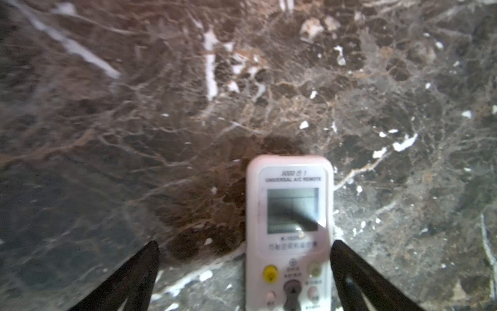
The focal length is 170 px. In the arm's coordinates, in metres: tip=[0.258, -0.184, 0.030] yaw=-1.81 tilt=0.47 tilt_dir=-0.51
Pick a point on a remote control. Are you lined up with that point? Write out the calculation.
Remote control: pixel (289, 215)
Where the gripper would land: (237, 233)
Gap right in the image ≈ 0.026 m
Gap up in the image ≈ 0.017 m
Image right, in the arm's axes = (cos(yaw), sin(yaw)) = (cos(-1.81), sin(-1.81)) = (-0.237, -0.972)
Image up, in the arm's axes = (-sin(yaw), cos(yaw)) = (0.972, -0.237)
Move = gap right × image right + gap up × image up = 0.026 × (-0.237, -0.972) + 0.017 × (0.972, -0.237) = (0.010, -0.029) m
Goal = tip + move = (0.258, -0.184) + (0.010, -0.029) = (0.268, -0.213) m
Length of the move = √(0.010² + (-0.029)²) = 0.031 m
Lined up (within 0.02 m)? 0.031 ≥ 0.02, so no
